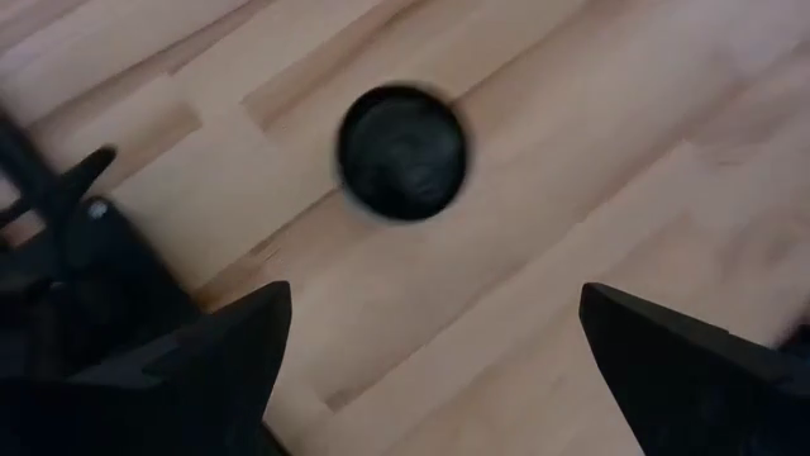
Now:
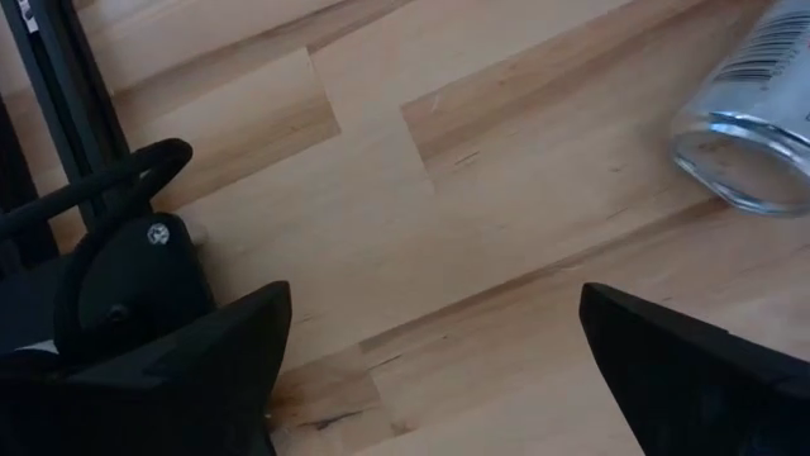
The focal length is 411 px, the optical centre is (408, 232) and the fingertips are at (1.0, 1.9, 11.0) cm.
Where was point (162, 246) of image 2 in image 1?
[102, 218]
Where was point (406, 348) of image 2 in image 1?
[282, 243]
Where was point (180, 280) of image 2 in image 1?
[122, 238]
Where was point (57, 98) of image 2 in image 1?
out of view
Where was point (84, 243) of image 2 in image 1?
[43, 233]
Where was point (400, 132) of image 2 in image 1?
[241, 117]
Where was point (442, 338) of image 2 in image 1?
[303, 231]
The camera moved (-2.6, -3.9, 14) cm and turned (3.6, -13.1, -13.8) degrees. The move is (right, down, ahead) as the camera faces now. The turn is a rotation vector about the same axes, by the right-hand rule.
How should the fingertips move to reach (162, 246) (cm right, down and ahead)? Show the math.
In image 1: (102, 218)
Lens distortion: small
Corrected for the turn = (102, 218) rotated by (-3.6, 13.1, 13.8) degrees = (236, 191)
Disparity in x = 236 − 162 = 74 px
Pixels from centre = 236 − 408 = -172 px
Depth = (focal length × move right − pixels from centre × move ahead) ÷ disparity = (411 × (-2.6) − (-172) × 14) ÷ 74 = (-1068.6 − (-2408)) ÷ 74 = 1339.4 ÷ 74 = 18.1 cm
Right of the camera = (x − centre x) × depth ÷ focal length = (162 − 408) × 18.1 ÷ 411 = -10.8 cm
Down from the camera = (y − centre y) × depth ÷ focal length = (246 − 232) × 18.1 ÷ 411 = 0.6 cm
From the fingertips = (right, down, depth) − fingertips = (-10.8, 0.6, 18.1) − (1.0, 1.9, 11.0) = (-11.8, -1.3, 7.1) cm
If I closed now, would that point be between the fingertips? no
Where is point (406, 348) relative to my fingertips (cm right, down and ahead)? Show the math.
In image 1: (282, 243)
Lens distortion: small
Corrected for the turn = (282, 243) rotated by (-3.6, 13.1, 13.8) degrees = (377, 250)
Disparity in y = 250 − 348 = -98 px
Pixels from centre = 250 − 232 = 18 px
Depth = (focal length × move down − pixels from centre × move ahead) ÷ disparity = (411 × (-3.9) − 18 × 14) ÷ (-98) = (-1602.9 − 252) ÷ (-98) = -1854.9 ÷ (-98) = 18.9 cm
Right of the camera = (x − centre x) × depth ÷ focal length = (406 − 408) × 18.9 ÷ 411 = -0.1 cm
Down from the camera = (y − centre y) × depth ÷ focal length = (348 − 232) × 18.9 ÷ 411 = 5.3 cm
From the fingertips = (right, down, depth) − fingertips = (-0.1, 5.3, 18.9) − (1.0, 1.9, 11.0) = (-1.1, 3.4, 7.9) cm
If I closed now, would that point be between the fingertips? no
